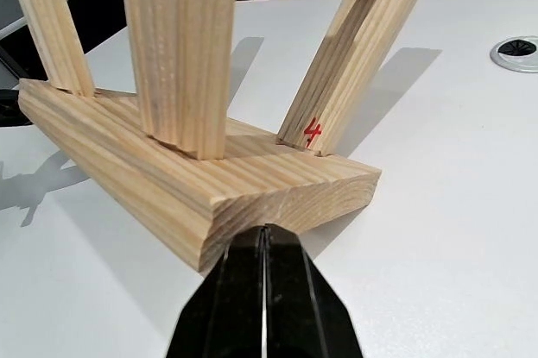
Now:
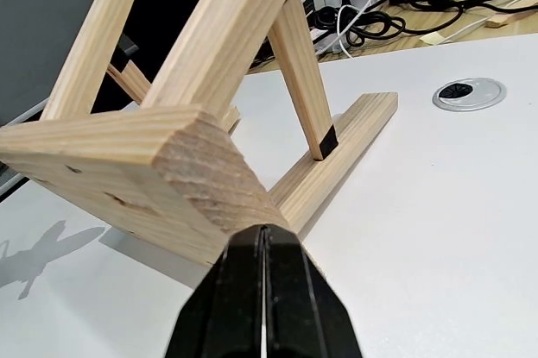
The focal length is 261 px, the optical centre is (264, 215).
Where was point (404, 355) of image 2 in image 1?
[429, 320]
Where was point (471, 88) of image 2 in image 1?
[534, 47]
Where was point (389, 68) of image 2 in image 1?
[444, 11]
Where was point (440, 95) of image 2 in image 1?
[500, 50]
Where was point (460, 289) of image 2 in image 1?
[498, 262]
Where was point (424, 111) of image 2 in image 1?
[480, 66]
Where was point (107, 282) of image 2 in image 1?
[115, 216]
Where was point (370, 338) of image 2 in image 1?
[394, 300]
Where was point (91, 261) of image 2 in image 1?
[96, 194]
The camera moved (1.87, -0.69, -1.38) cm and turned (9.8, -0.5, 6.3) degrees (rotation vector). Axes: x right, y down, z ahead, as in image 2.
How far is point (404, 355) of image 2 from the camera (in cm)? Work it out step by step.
In image 1: (429, 320)
Lens distortion: small
With the camera's turn undone = (429, 320) rotated by (-9.8, 0.5, -6.3) degrees = (460, 356)
Shift in x = 460 - 404 = 56 px
Pixels from centre = 460 - 264 = 196 px
Depth = (focal length * move right - pixels from centre * move ahead) / shift = (261 * 1.87 - 196 * (-1.38)) / 56 = (488.07 - (-270.48)) / 56 = 758.55 / 56 = 13.5 cm
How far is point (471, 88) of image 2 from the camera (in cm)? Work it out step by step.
In image 1: (534, 47)
Lens distortion: too large to triangulate
Estimated depth ~ 24.7 cm
